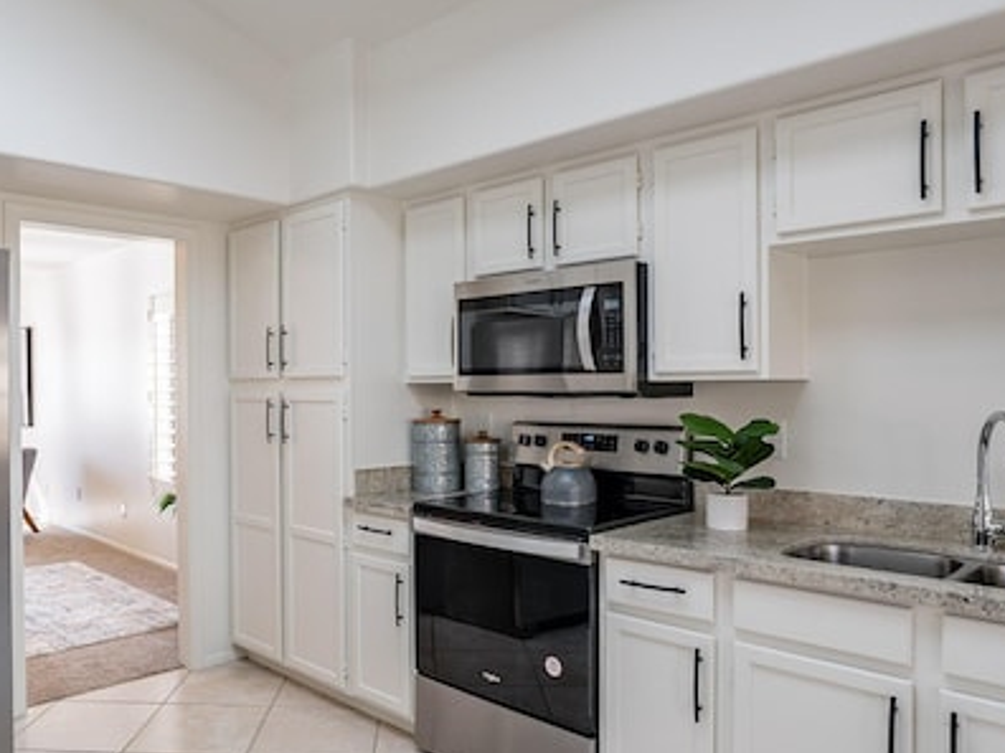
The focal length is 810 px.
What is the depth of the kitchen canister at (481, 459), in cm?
329.7
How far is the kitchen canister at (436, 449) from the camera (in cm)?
336.7
